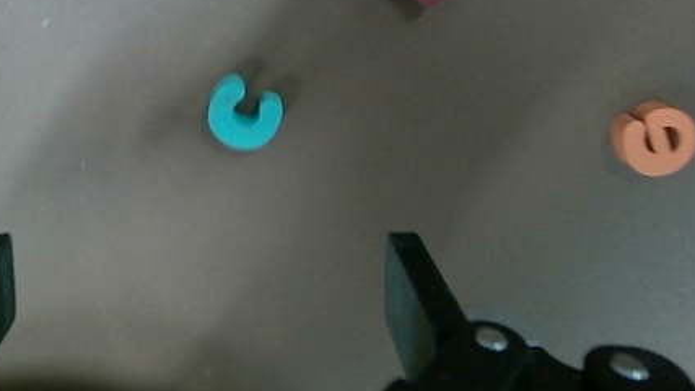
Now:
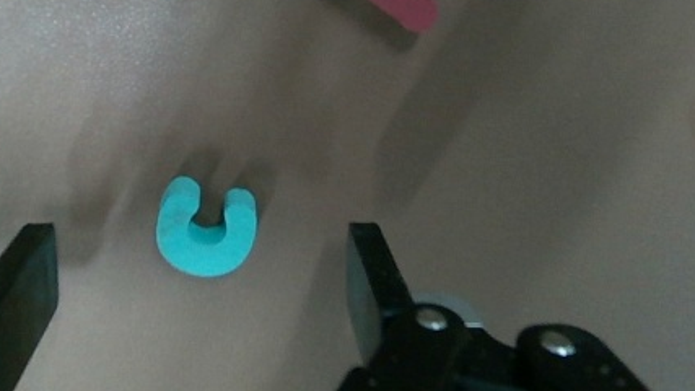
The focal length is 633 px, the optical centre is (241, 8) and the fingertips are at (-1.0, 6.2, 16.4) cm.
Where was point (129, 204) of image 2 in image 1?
[193, 84]
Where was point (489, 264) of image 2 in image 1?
[437, 191]
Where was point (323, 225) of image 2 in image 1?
[328, 130]
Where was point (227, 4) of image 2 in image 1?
out of view
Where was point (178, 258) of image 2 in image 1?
[221, 131]
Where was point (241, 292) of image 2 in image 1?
[263, 164]
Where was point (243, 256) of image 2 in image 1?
[267, 139]
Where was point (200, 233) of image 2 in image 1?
[239, 117]
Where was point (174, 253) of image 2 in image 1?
[219, 127]
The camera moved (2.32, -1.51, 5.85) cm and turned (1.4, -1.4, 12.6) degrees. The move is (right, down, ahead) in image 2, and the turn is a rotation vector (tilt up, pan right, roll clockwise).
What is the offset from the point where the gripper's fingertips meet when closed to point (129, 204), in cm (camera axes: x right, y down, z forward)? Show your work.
Same point in image 1: (193, 84)
Lens distortion: small
Without the rotation = (193, 84) rotated by (-1.4, 1.4, -12.6) degrees = (228, 106)
Shift in x = 228 - 129 = 99 px
Pixels from centre = 228 - 241 = -13 px
Depth = (focal length * move right - pixels from centre * move ahead) / shift = (633 * 2.32 - (-13) * 5.85) / 99 = (1468.56 - (-76.05)) / 99 = 1544.61 / 99 = 15.6 cm
Right of the camera = (x - centre x) * depth / focal length = (129 - 241) * 15.6 / 633 = -2.8 cm
Down from the camera = (y - centre y) * depth / focal length = (204 - 8) * 15.6 / 633 = 4.8 cm
Offset = (right, down, depth) - fingertips = (-2.8, 4.8, 15.6) - (-1.0, 6.2, 16.4) = (-1.8, -1.4, -0.8) cm
Between the fingers? maybe
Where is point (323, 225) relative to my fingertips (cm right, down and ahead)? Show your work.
Same point in image 1: (328, 130)
Lens distortion: small
Without the rotation = (328, 130) rotated by (-1.4, 1.4, -12.6) degrees = (371, 123)
Shift in y = 123 - 225 = -102 px
Pixels from centre = 123 - 8 = 115 px
Depth = (focal length * move down - pixels from centre * move ahead) / shift = (633 * (-1.51) - 115 * 5.85) / (-102) = (-955.83 - 672.75) / (-102) = -1628.58 / (-102) = 16.0 cm
Right of the camera = (x - centre x) * depth / focal length = (323 - 241) * 16.0 / 633 = 2.1 cm
Down from the camera = (y - centre y) * depth / focal length = (225 - 8) * 16.0 / 633 = 5.5 cm
Offset = (right, down, depth) - fingertips = (2.1, 5.5, 16.0) - (-1.0, 6.2, 16.4) = (3.1, -0.7, -0.4) cm
Between the fingers? maybe
